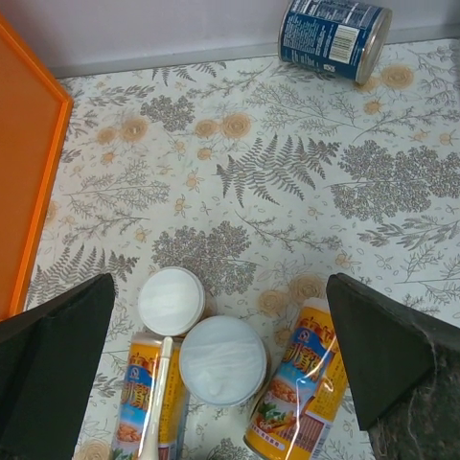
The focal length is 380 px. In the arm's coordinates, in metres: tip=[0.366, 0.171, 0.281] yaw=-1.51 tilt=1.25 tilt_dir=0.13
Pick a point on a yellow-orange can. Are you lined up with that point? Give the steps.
Yellow-orange can: at (294, 414)
Spot straight below the gripper: (275, 343)
Offset right in the picture: about 0.018 m
Offset up in the picture: about -0.064 m
Picture right, in the arm's axes = (cos(yaw), sin(yaw)) = (cos(-1.51), sin(-1.51)) = (0.061, -0.998)
Picture up, in the arm's axes = (-sin(yaw), cos(yaw)) = (0.998, 0.061)
Move = offset right * picture right + offset up * picture up = 0.018 * (0.061, -0.998) + (-0.064) * (0.998, 0.061) = (-0.063, -0.022) m
New position = tip + move = (0.366, 0.171) + (-0.063, -0.022) = (0.303, 0.149) m
Length of the move = sqrt((-0.063)^2 + (-0.022)^2) = 0.067 m
Lined up (within 0.02 m)? 0.067 >= 0.02, so no
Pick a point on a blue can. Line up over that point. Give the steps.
Blue can: at (327, 35)
Spot straight below the gripper: (275, 343)
Offset right in the picture: about 0.083 m
Offset up in the picture: about 0.336 m
Picture right, in the arm's axes = (cos(yaw), sin(yaw)) = (cos(-1.51), sin(-1.51)) = (0.061, -0.998)
Picture up, in the arm's axes = (-sin(yaw), cos(yaw)) = (0.998, 0.061)
Move = offset right * picture right + offset up * picture up = 0.083 * (0.061, -0.998) + 0.336 * (0.998, 0.061) = (0.340, -0.062) m
New position = tip + move = (0.366, 0.171) + (0.340, -0.062) = (0.706, 0.109) m
Length of the move = sqrt(0.340^2 + (-0.062)^2) = 0.346 m
Lined up to begin with (within 0.02 m)? 0.346 >= 0.02, so no
